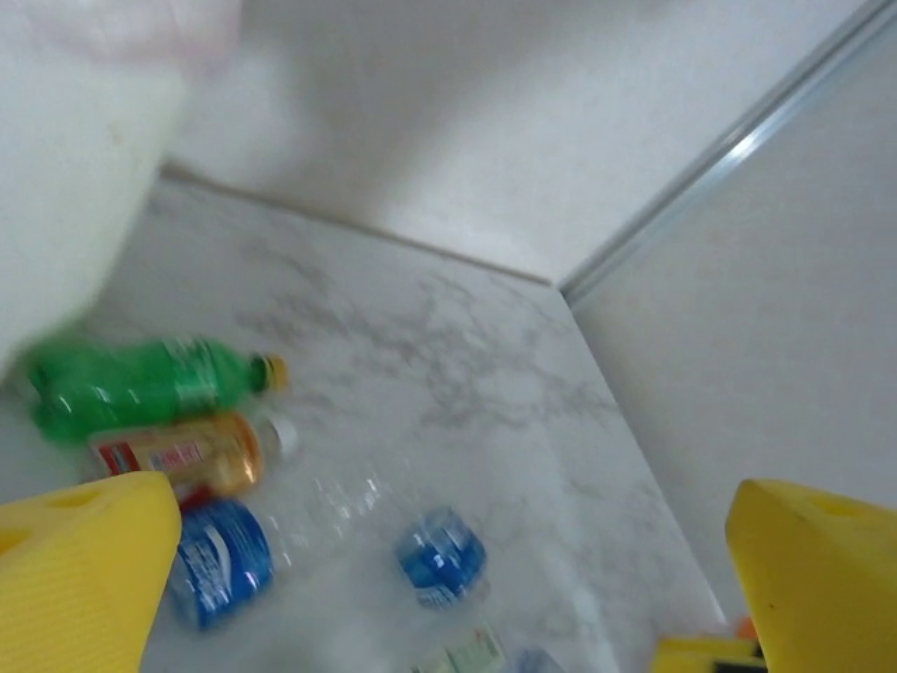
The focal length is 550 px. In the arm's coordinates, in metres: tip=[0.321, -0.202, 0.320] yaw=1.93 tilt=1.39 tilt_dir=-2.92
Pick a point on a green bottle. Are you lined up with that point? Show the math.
Green bottle: pixel (94, 389)
Where the gripper would land if lowered straight down: below the image
Gap right in the image ≈ -0.081 m
Gap up in the image ≈ 0.162 m
Image right, in the arm's axes = (cos(yaw), sin(yaw)) = (cos(1.93), sin(1.93)) = (-0.352, 0.936)
Image up, in the arm's axes = (-sin(yaw), cos(yaw)) = (-0.936, -0.352)
Move = gap right × image right + gap up × image up = -0.081 × (-0.352, 0.936) + 0.162 × (-0.936, -0.352) = (-0.123, -0.133) m
Goal = tip + move = (0.321, -0.202) + (-0.123, -0.133) = (0.198, -0.335) m
Length of the move = √((-0.123)² + (-0.133)²) = 0.181 m
Lined up (within 0.02 m)? 0.181 ≥ 0.02, so no
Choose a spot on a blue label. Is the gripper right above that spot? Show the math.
Blue label: pixel (222, 561)
Where the gripper would land if lowered straight down: below the image
Gap right in the image ≈ 0.019 m
Gap up in the image ≈ 0.084 m
Image right, in the arm's axes = (cos(yaw), sin(yaw)) = (cos(1.93), sin(1.93)) = (-0.352, 0.936)
Image up, in the arm's axes = (-sin(yaw), cos(yaw)) = (-0.936, -0.352)
Move = gap right × image right + gap up × image up = 0.019 × (-0.352, 0.936) + 0.084 × (-0.936, -0.352) = (-0.085, -0.012) m
Goal = tip + move = (0.321, -0.202) + (-0.085, -0.012) = (0.236, -0.214) m
Length of the move = √((-0.085)² + (-0.012)²) = 0.086 m
Lined up (within 0.02 m)? 0.086 ≥ 0.02, so no
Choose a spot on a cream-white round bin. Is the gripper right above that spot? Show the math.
Cream-white round bin: pixel (98, 73)
Where the gripper would land if lowered straight down: below the image
Gap right in the image ≈ -0.118 m
Gap up in the image ≈ 0.157 m
Image right, in the arm's axes = (cos(yaw), sin(yaw)) = (cos(1.93), sin(1.93)) = (-0.352, 0.936)
Image up, in the arm's axes = (-sin(yaw), cos(yaw)) = (-0.936, -0.352)
Move = gap right × image right + gap up × image up = -0.118 × (-0.352, 0.936) + 0.157 × (-0.936, -0.352) = (-0.105, -0.166) m
Goal = tip + move = (0.321, -0.202) + (-0.105, -0.166) = (0.216, -0.368) m
Length of the move = √((-0.105)² + (-0.166)²) = 0.196 m
Lined up (within 0.02 m)? 0.196 ≥ 0.02, so no
